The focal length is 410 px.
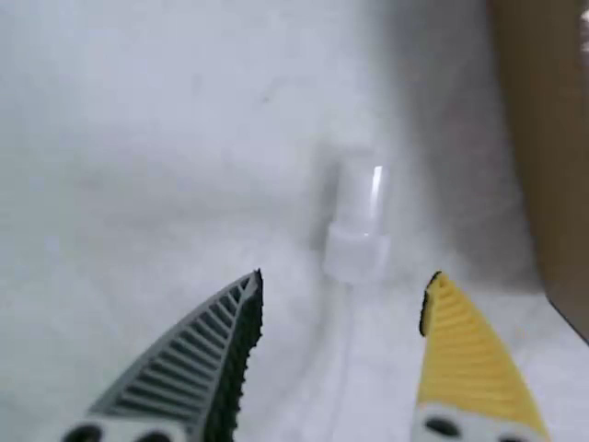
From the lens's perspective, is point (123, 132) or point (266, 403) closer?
point (123, 132)

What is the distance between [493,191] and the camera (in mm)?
151

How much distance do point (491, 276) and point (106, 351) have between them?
16.3 cm

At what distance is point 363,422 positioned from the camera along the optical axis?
19.3 cm

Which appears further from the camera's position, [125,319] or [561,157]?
[125,319]

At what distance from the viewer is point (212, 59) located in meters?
0.134

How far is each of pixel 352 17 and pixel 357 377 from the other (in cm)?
14.3

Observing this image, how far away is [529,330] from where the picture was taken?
0.569ft

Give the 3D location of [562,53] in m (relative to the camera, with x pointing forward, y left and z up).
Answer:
(0.098, -0.063, 0.040)

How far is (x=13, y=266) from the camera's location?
0.163 metres

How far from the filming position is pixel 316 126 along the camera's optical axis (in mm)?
142

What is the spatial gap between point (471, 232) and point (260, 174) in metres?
0.082

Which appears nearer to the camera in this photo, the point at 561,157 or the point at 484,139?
the point at 561,157

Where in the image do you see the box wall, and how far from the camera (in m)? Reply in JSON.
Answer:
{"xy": [543, 137], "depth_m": 0.120}

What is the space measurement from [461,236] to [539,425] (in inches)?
3.49

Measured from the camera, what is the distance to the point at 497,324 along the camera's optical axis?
173 millimetres

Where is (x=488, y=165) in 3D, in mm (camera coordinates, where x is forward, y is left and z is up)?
(147, -68, 20)

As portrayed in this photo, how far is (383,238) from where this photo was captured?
15.8 centimetres
